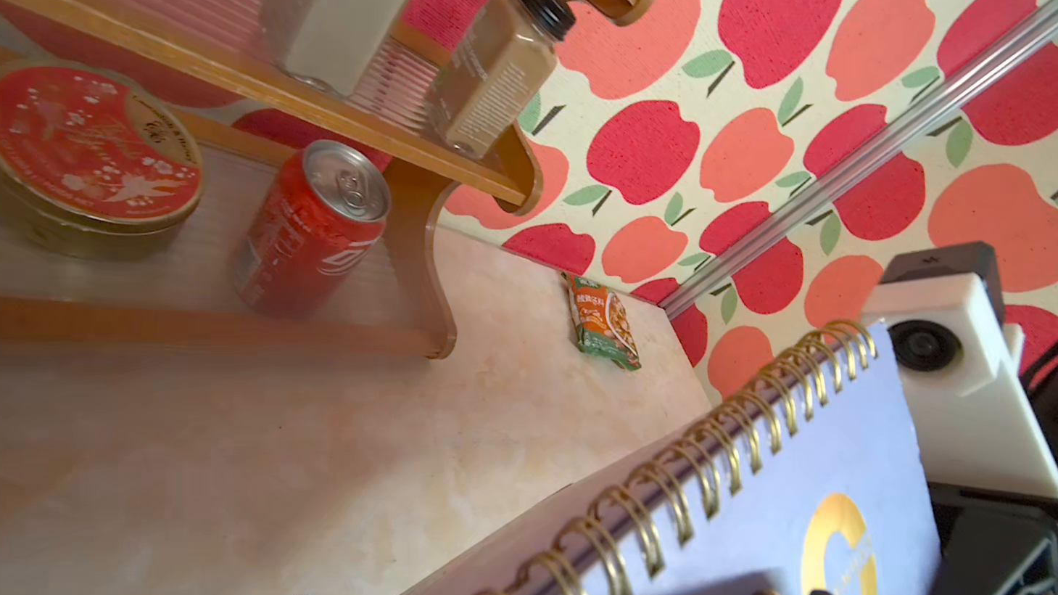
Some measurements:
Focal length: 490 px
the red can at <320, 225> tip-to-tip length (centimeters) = 11.8
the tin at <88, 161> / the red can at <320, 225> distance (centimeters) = 12.2
